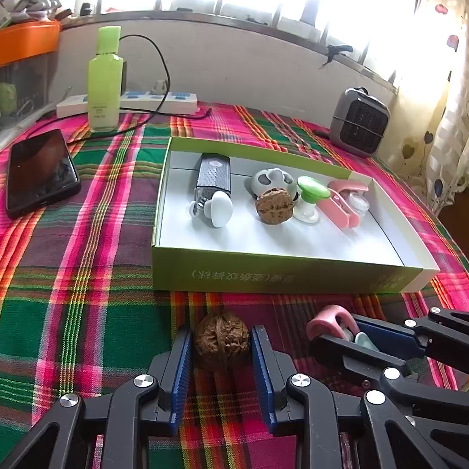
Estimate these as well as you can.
The wrinkled brown walnut at pixel [221, 344] width, in cm?
Around 2.5 cm across.
Looking at this photo, what's the depth of the wrinkled brown walnut at pixel [221, 344], in cm?
Its depth is about 10.6 cm.
depth from camera for the green bottle at pixel [104, 69]
Report lengths in cm.
Approximately 21.1 cm.
